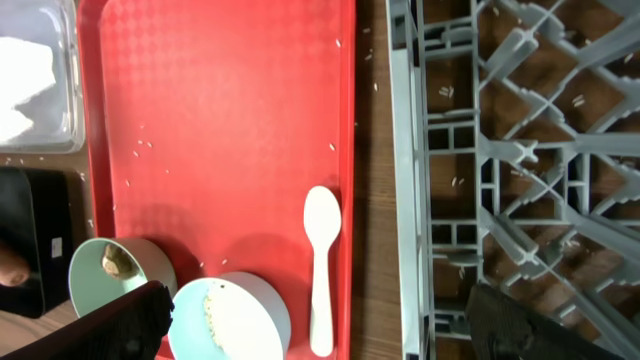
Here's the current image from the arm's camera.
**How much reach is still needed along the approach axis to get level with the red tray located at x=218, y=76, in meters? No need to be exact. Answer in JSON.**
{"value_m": 0.24}

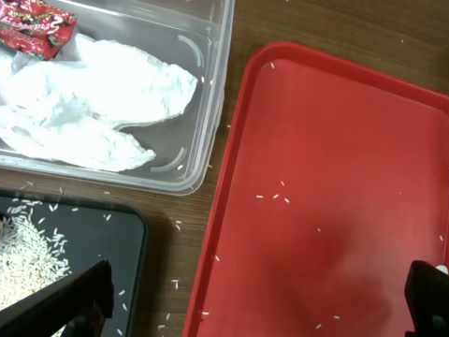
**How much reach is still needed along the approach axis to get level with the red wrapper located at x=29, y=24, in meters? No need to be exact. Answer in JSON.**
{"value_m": 0.23}

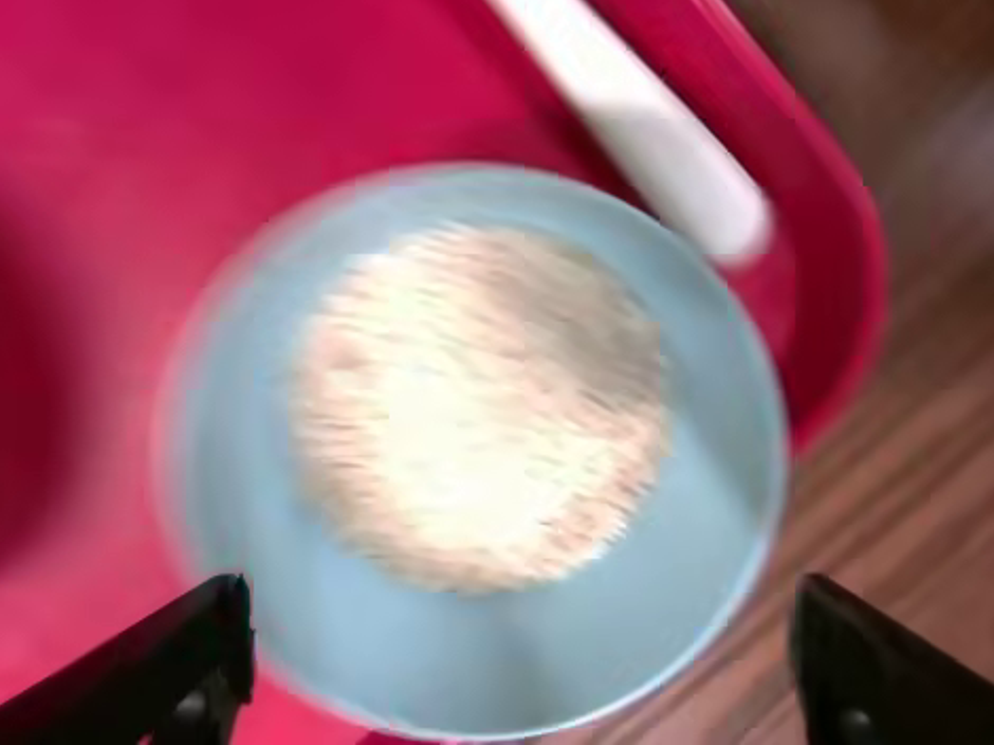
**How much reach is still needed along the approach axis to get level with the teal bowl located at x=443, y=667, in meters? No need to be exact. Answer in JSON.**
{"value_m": 0.05}

